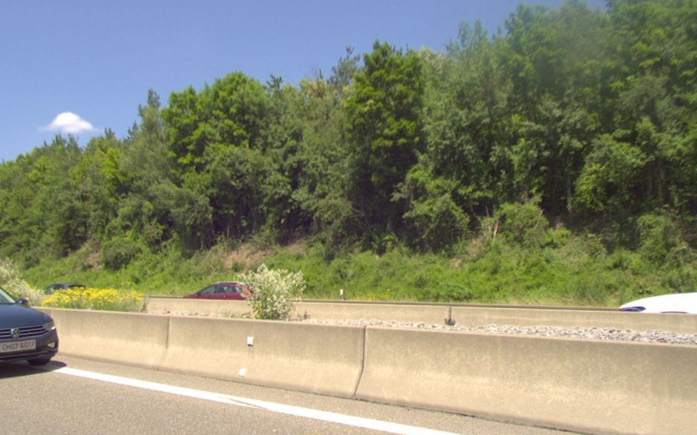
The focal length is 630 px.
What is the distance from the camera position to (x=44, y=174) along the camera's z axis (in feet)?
240

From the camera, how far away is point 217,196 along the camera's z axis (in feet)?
165

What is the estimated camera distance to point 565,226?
3769 cm

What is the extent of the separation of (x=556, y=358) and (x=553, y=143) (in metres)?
32.5

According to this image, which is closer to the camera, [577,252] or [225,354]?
[225,354]

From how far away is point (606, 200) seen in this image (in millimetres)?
34877

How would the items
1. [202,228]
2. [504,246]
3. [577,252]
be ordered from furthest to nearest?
1. [202,228]
2. [504,246]
3. [577,252]

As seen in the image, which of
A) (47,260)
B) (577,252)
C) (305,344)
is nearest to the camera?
(305,344)

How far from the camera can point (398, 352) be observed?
23.3ft

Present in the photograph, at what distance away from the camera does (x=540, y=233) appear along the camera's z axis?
35.8 meters

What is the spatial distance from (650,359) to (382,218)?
133 ft

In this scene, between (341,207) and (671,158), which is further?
(341,207)

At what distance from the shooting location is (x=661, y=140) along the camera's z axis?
32299 mm

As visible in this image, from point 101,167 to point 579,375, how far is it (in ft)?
206

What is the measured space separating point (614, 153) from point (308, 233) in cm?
2229

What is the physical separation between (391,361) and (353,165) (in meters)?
35.3

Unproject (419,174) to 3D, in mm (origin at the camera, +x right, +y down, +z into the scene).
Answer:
(4216, -2474, 39673)

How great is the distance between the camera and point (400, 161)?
41935 mm

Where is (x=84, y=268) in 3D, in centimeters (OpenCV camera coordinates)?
(-2516, 466, 5775)

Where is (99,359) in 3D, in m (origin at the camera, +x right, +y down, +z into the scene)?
(-4.09, 2.27, 9.90)

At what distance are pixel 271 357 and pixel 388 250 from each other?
3239 centimetres

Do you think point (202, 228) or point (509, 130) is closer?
point (509, 130)

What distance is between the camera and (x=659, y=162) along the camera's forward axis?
34462mm
